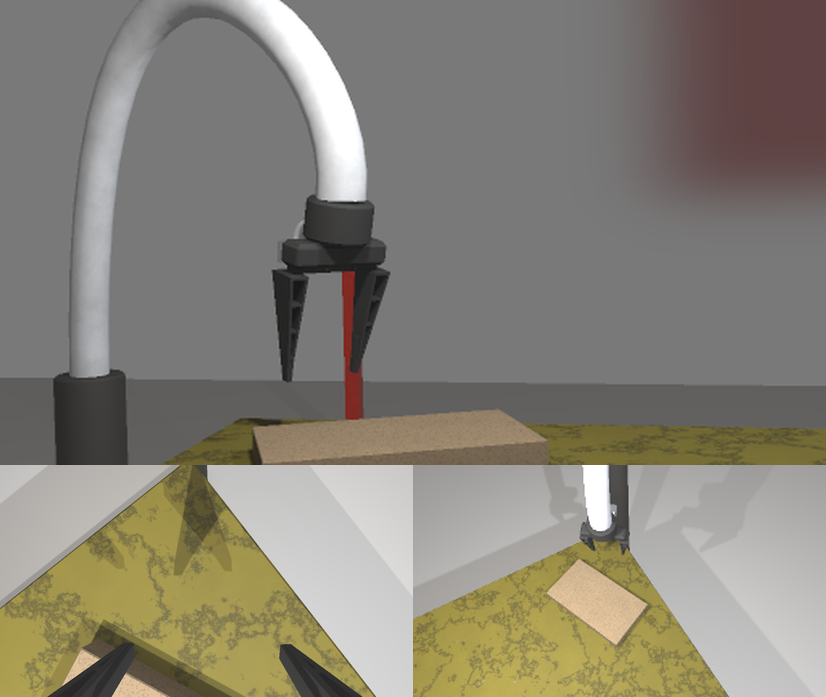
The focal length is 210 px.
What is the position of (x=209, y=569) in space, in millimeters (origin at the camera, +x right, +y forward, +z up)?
(2, 171, 10)

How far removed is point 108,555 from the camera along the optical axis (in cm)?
17.2

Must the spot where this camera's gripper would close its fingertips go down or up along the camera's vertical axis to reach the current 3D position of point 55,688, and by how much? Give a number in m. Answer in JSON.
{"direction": "down", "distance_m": 0.052}

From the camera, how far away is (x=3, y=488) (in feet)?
3.036

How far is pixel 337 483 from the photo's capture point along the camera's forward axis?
89.4 cm

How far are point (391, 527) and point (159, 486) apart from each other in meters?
1.098

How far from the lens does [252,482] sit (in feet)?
2.957

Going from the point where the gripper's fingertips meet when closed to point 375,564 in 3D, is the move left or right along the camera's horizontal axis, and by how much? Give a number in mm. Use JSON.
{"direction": "right", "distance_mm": 713}

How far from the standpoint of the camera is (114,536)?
0.172 meters

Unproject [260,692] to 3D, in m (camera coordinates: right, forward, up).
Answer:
(0.043, 0.171, -0.089)

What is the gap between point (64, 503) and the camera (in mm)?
920

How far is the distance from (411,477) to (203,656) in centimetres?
122.4

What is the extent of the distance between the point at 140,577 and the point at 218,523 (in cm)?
7.7

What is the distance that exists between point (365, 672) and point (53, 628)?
1132mm

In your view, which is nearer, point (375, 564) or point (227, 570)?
point (227, 570)

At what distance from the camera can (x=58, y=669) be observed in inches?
6.85

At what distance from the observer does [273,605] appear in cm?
17.0

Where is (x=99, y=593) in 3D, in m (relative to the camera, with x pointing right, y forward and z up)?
(-0.087, 0.173, -0.010)

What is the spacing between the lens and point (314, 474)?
896 mm

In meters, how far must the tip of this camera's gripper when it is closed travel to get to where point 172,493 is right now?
0.125

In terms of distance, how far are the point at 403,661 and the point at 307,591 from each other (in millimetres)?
498

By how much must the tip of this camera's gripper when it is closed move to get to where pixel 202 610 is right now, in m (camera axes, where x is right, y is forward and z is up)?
(-0.004, 0.060, 0.013)

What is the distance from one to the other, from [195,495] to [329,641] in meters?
0.158

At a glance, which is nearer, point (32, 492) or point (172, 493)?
point (172, 493)
